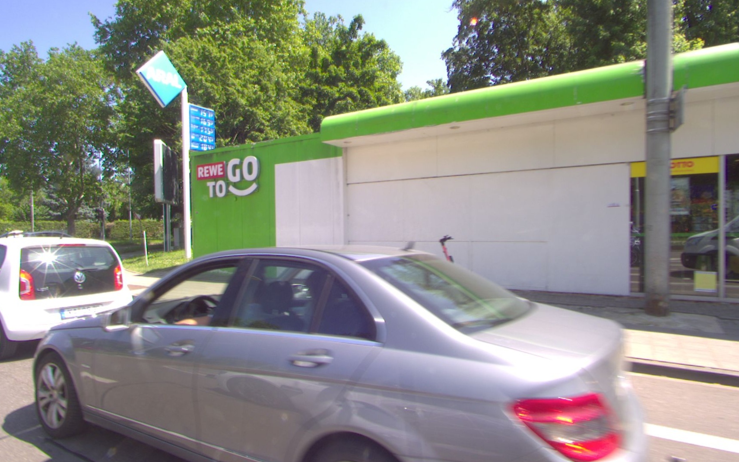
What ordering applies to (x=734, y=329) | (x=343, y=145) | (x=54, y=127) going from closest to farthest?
1. (x=734, y=329)
2. (x=343, y=145)
3. (x=54, y=127)

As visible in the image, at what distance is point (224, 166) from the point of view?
41.8 feet

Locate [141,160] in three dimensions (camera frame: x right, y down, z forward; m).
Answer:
(-13.44, -3.98, 24.65)

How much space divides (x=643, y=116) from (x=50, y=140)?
1742 inches

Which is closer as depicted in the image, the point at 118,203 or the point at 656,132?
the point at 656,132

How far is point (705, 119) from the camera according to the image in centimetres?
737

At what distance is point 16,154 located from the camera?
35702 mm

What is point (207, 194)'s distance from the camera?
13322mm

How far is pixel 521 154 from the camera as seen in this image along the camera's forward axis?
8.84 m

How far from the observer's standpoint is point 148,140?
24271 millimetres

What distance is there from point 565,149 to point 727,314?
3690 millimetres

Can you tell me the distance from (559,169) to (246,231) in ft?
27.8

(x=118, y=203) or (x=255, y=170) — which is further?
(x=118, y=203)

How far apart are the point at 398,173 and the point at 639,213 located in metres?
4.98

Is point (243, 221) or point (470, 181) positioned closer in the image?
point (470, 181)

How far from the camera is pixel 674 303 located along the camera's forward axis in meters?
7.34

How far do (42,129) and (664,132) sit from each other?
4407cm

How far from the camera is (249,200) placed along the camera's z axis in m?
12.4

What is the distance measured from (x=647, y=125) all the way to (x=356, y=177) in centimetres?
617

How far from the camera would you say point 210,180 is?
1323 centimetres

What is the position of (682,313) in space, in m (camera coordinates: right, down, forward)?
(4.99, 1.27, 6.90)

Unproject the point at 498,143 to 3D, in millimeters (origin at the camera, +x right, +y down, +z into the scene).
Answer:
(2712, -1785, 9064)

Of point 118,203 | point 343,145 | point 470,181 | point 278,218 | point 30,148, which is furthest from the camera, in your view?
point 118,203
